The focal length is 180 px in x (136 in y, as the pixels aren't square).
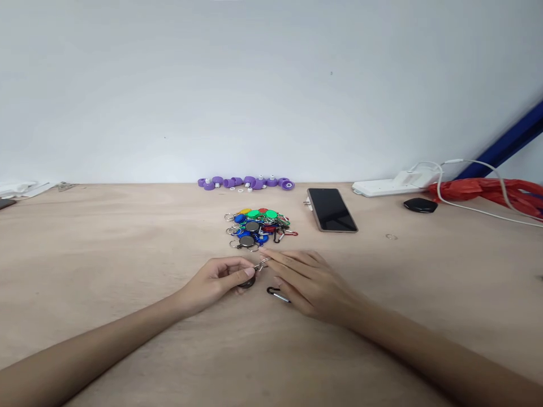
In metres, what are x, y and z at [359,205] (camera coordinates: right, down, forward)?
(0.226, 0.006, 0.546)

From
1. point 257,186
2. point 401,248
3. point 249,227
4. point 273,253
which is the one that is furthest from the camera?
point 257,186

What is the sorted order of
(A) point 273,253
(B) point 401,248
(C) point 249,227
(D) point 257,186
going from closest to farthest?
1. (A) point 273,253
2. (C) point 249,227
3. (B) point 401,248
4. (D) point 257,186

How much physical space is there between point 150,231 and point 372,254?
469 millimetres

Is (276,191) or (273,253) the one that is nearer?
(273,253)

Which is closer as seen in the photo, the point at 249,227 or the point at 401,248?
the point at 249,227

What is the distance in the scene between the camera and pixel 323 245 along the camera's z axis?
40.0 centimetres

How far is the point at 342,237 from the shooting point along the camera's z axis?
0.427 meters

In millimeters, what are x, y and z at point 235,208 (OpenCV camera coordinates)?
(-100, 18, 476)

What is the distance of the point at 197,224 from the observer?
401 mm

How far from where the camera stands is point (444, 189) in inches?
22.29

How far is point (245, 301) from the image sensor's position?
268 mm

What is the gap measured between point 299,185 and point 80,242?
0.641m

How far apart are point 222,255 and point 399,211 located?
1.528 feet

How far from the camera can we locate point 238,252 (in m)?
0.351

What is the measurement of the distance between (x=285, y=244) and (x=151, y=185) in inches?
21.77

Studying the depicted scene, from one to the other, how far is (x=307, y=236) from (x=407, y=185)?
414mm

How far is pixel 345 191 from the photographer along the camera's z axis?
62.8 centimetres

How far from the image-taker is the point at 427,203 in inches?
21.92

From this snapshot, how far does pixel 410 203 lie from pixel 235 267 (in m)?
0.518

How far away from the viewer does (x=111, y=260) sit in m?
0.283

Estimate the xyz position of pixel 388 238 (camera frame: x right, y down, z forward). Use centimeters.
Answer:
(23.6, 9.7, 44.6)
